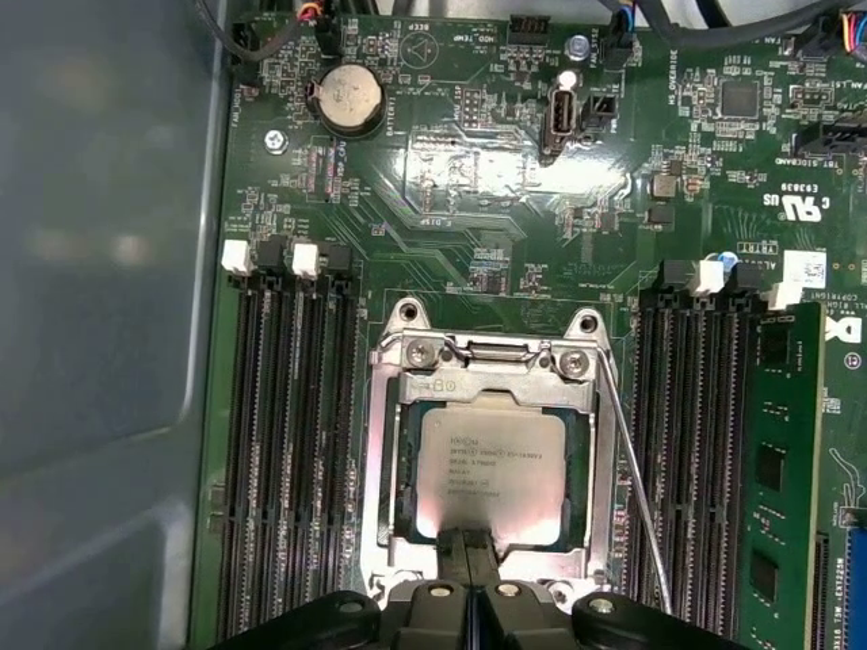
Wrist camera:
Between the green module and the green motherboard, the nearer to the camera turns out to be the green module.
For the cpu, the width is 0.044 meters.
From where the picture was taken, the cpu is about 0.159 meters away.
